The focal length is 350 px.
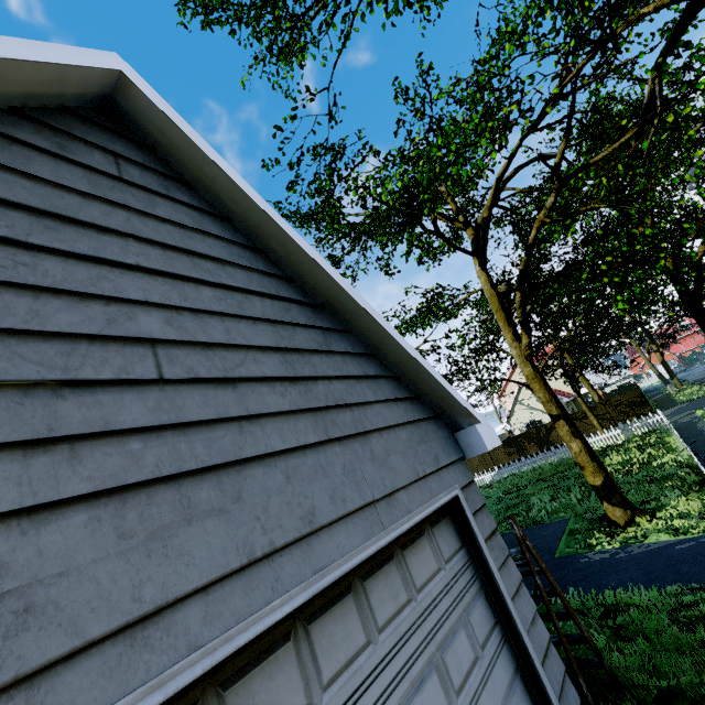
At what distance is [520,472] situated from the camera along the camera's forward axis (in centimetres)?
2388

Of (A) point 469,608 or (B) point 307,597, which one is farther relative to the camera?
(A) point 469,608

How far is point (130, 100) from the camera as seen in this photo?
2562 millimetres

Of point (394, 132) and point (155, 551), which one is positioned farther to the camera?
point (394, 132)

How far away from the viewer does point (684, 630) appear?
4.91 meters

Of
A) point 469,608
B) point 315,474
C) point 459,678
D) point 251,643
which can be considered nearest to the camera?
point 251,643

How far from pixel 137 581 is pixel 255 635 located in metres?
0.57

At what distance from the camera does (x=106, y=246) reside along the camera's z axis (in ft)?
6.66

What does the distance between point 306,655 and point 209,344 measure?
1.79 m

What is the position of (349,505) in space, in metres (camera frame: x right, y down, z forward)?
(-0.02, 1.01, 2.34)

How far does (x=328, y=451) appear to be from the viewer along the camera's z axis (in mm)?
2486

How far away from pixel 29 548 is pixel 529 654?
3.62 m

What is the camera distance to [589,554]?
8.19 metres

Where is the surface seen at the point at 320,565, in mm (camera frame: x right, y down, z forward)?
(-181, 1187, 1963)

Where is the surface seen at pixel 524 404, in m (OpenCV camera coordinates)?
(18.48, 5.61, 37.78)

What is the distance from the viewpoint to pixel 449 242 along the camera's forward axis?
38.4 ft

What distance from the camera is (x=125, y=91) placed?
8.31 ft

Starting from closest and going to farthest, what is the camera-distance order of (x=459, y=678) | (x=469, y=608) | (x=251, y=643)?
1. (x=251, y=643)
2. (x=459, y=678)
3. (x=469, y=608)

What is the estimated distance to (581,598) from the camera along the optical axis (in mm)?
6586

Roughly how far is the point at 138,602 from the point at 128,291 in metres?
1.51

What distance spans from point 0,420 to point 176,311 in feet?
3.30

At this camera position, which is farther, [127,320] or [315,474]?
[315,474]

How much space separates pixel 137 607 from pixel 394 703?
1.64m
